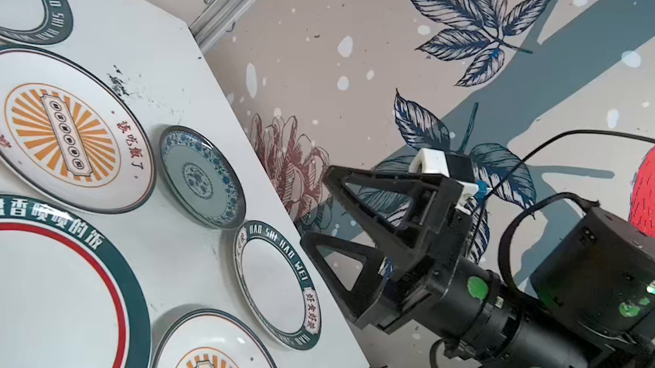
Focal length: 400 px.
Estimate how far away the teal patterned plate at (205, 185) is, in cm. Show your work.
Actual span ≈ 15.2 cm
Opposite edges: (168, 127), (235, 228)
Span in pixels = √((235 − 168)² + (228 − 127)²) = 121 px
Depth = focal length × actual span ÷ span in pixels = 400 × 15.2 ÷ 121 = 50.2 cm
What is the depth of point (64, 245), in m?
0.32
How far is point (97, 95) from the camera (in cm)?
44.3
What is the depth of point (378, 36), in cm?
69.6
